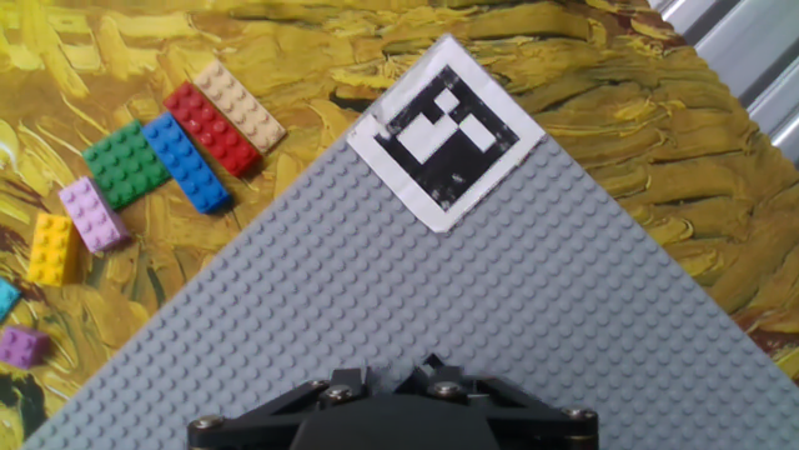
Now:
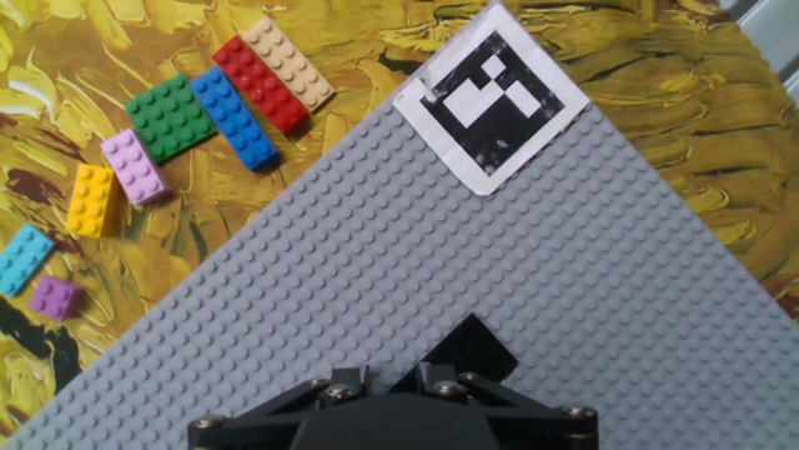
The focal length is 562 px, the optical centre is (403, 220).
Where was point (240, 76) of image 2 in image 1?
[190, 121]
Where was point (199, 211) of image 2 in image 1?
[155, 256]
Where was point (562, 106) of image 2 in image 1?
[517, 139]
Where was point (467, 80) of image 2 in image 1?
[420, 115]
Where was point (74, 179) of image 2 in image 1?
[34, 228]
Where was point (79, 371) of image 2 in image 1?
[45, 417]
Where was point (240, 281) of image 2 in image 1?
[198, 325]
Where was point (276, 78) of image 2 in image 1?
[227, 120]
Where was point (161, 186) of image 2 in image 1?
[117, 233]
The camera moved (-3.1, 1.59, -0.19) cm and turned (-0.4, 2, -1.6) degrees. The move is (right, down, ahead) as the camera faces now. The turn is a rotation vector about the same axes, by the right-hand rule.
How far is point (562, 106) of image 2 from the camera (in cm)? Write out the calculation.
Match in image 1: (517, 139)
Lens distortion: small
Corrected for the turn = (517, 139) rotated by (0.4, -2, 1.6) degrees = (499, 138)
Parallax in x = 499 - 562 = -63 px
Pixels from centre = 499 - 403 = 96 px
Depth = (focal length · move right - pixels from centre · move ahead) / parallax = (562 · (-3.1) - 96 · (-0.19)) / (-63) = (-1742.2 - (-18.24)) / (-63) = -1723.96 / (-63) = 27.4 cm
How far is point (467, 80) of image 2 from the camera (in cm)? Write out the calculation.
Match in image 1: (420, 115)
Lens distortion: small
Corrected for the turn = (420, 115) rotated by (0.4, -2, 1.6) degrees = (403, 111)
Parallax in x = 403 - 467 = -64 px
Pixels from centre = 403 - 403 = 0 px
Depth = (focal length · move right - pixels from centre · move ahead) / parallax = (562 · (-3.1) - 0 · (-0.19)) / (-64) = (-1742.2 - 0) / (-64) = -1742.2 / (-64) = 27.2 cm
